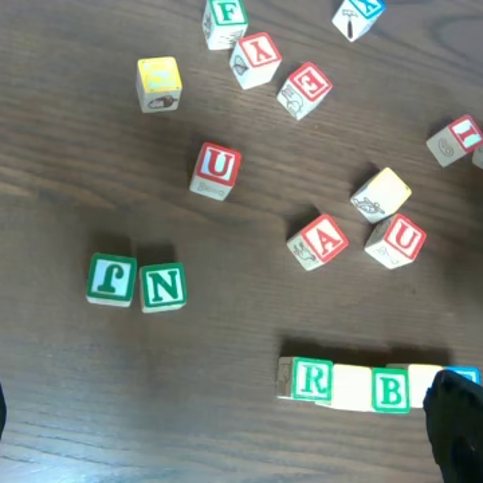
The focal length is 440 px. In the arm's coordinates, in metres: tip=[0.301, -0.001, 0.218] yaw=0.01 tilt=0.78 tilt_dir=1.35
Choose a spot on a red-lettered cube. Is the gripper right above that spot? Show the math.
Red-lettered cube: at (319, 242)
Going straight down, the gripper lands at: (138, 381)
Error right in the image ≈ 0.128 m
Error up in the image ≈ 0.102 m
Image right, in the arm's axes = (cos(yaw), sin(yaw)) = (cos(0.01), sin(0.01)) = (1.000, 0.010)
Image up, in the arm's axes = (-sin(yaw), cos(yaw)) = (-0.010, 1.000)
Move = error right × image right + error up × image up = 0.128 × (1.000, 0.010) + 0.102 × (-0.010, 1.000) = (0.127, 0.103) m
Target = tip + move = (0.301, -0.001) + (0.127, 0.103) = (0.428, 0.102) m
Length of the move = √(0.127² + 0.103²) = 0.164 m
Lined up (within 0.02 m)? 0.164 ≥ 0.02, so no
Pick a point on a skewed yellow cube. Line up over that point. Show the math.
Skewed yellow cube: at (158, 78)
Going straight down, the gripper lands at: (138, 381)
Error right in the image ≈ 0.001 m
Error up in the image ≈ 0.225 m
Image right, in the arm's axes = (cos(yaw), sin(yaw)) = (cos(0.01), sin(0.01)) = (1.000, 0.010)
Image up, in the arm's axes = (-sin(yaw), cos(yaw)) = (-0.010, 1.000)
Move = error right × image right + error up × image up = 0.001 × (1.000, 0.010) + 0.225 × (-0.010, 1.000) = (-0.001, 0.225) m
Target = tip + move = (0.301, -0.001) + (-0.001, 0.225) = (0.300, 0.224) m
Length of the move = √((-0.001)² + 0.225²) = 0.225 m
Lined up to begin with (within 0.02 m)? 0.225 ≥ 0.02, so no
